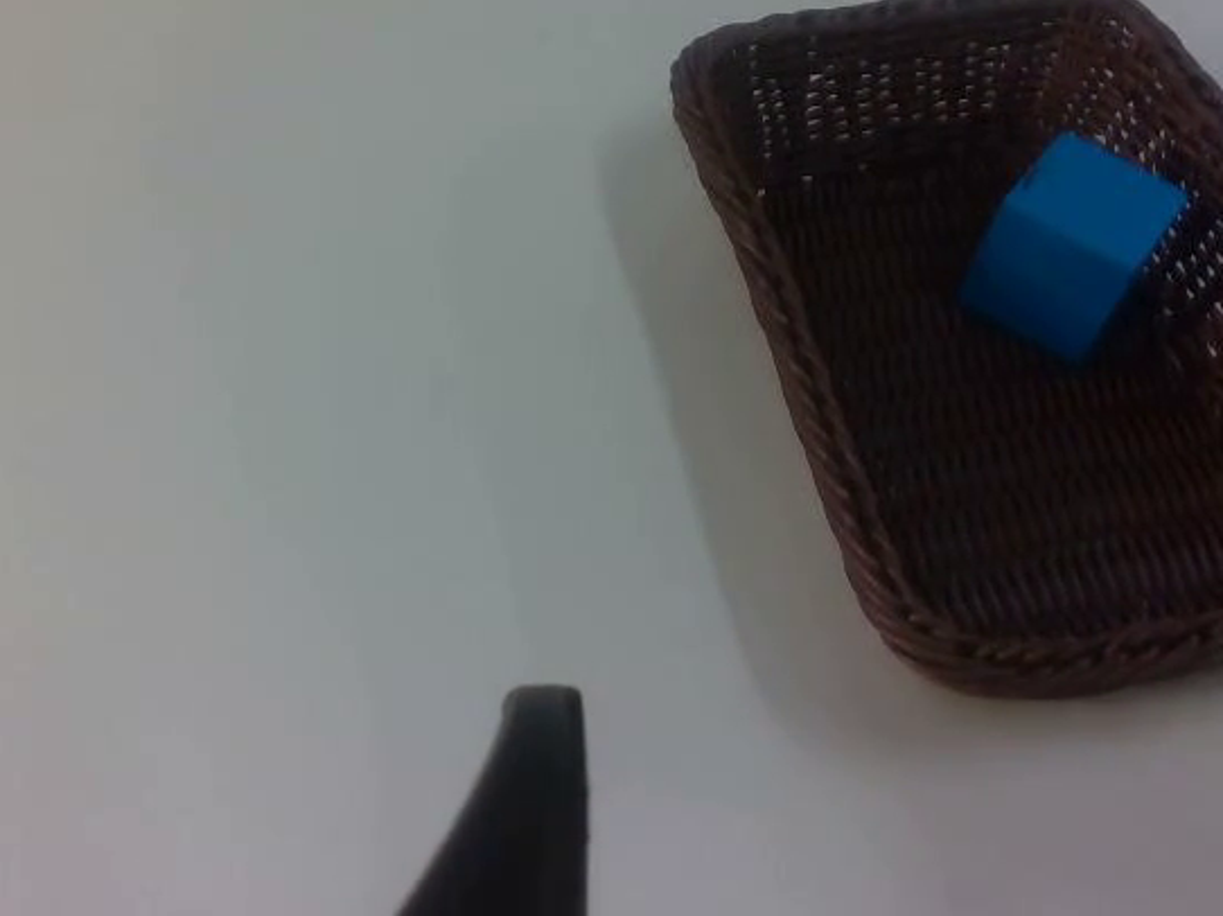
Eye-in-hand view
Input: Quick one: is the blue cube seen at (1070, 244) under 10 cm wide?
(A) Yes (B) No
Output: A
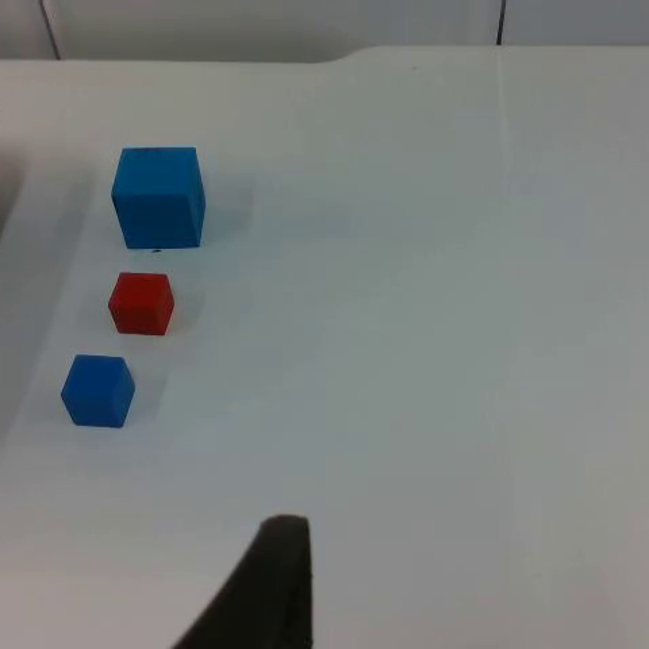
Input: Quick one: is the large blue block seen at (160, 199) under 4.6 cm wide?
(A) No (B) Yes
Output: A
